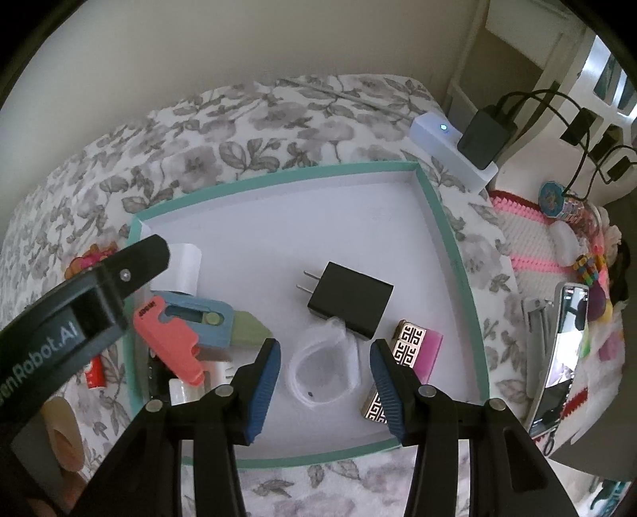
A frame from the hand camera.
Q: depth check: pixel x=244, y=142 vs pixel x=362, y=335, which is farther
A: pixel x=244, y=142
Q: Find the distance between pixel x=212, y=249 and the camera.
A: 20.7cm
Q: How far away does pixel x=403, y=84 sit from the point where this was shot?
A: 29.9cm
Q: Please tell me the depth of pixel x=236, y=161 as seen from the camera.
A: 23.8cm
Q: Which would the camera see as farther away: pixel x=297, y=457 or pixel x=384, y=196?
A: pixel x=384, y=196
